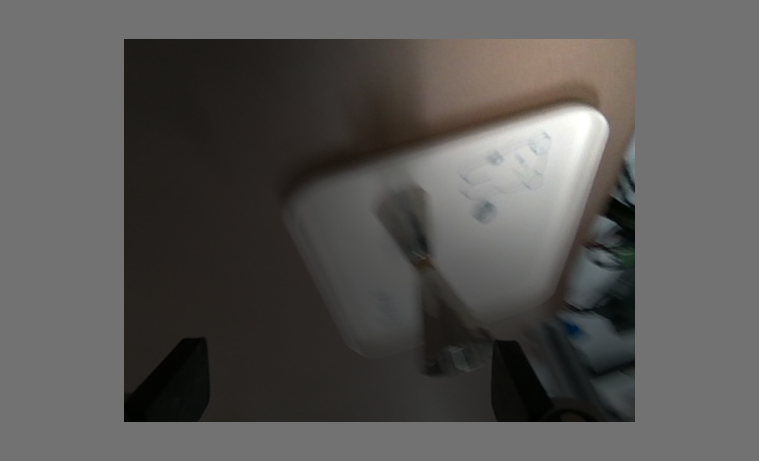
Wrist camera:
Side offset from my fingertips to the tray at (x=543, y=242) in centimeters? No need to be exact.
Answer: right by 16 centimetres
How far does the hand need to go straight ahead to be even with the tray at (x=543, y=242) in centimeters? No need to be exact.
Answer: 29 centimetres
